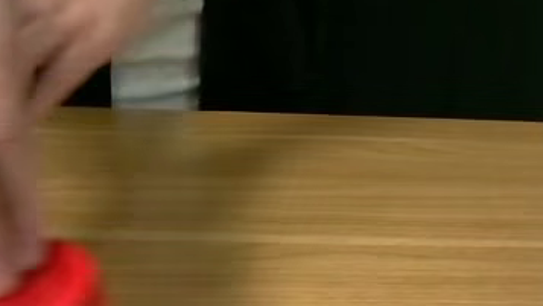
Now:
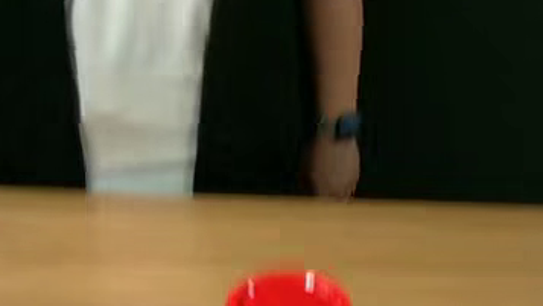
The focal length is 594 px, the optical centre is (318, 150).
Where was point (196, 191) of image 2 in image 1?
[202, 109]
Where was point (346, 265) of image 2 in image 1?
[354, 177]
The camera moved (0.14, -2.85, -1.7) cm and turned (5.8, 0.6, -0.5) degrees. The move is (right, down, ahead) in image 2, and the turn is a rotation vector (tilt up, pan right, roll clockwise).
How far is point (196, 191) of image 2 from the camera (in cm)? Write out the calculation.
In image 1: (202, 109)
Lens distortion: small
With the camera's turn undone = (202, 109) rotated by (-5.8, -0.6, 0.5) degrees = (196, 168)
Parallax in y = 168 - 191 = -23 px
Pixels from centre = 168 - 150 = 18 px
Depth = (focal length · move down - pixels from centre · move ahead) / parallax = (594 · (-2.85) - 18 · (-1.7)) / (-23) = (-1692.9 - (-30.6)) / (-23) = -1662.3 / (-23) = 72.3 cm
